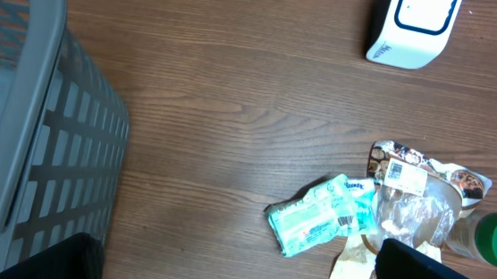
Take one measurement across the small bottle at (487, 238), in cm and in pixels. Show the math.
Real size ≈ 6.1 cm
Opposite edges: (483, 261), (492, 213)
Size in pixels = √((492 - 483)² + (261 - 213)²) = 49 px
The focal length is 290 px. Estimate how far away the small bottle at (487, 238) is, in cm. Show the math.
Distance = focal length × real size / size in pixels = 290 × 6.1 / 49 = 36.1 cm
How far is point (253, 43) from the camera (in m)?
0.437
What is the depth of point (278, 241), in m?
0.411
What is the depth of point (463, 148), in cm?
43.3
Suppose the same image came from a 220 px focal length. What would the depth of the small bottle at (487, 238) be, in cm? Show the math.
Distance = focal length × real size / size in pixels = 220 × 6.1 / 49 = 27.4 cm
